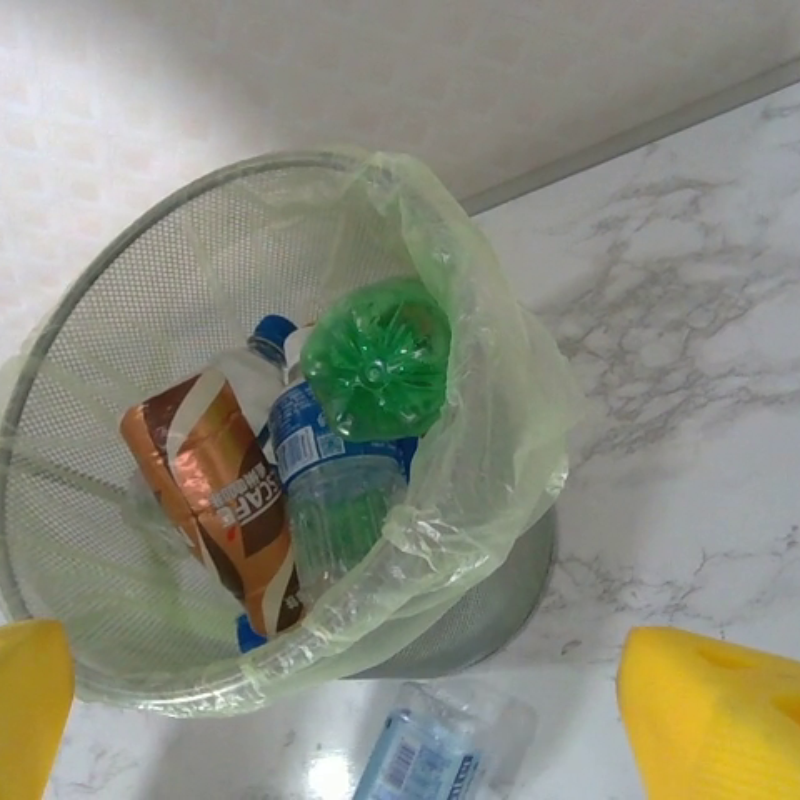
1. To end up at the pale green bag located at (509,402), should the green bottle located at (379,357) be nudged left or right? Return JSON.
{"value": "right"}
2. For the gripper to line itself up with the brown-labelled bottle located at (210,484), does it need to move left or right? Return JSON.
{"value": "left"}
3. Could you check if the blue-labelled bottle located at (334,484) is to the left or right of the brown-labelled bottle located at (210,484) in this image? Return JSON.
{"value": "right"}
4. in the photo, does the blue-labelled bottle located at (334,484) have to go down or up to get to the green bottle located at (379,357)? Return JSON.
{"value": "up"}
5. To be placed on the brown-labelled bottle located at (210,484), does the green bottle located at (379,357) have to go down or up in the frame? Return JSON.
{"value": "down"}
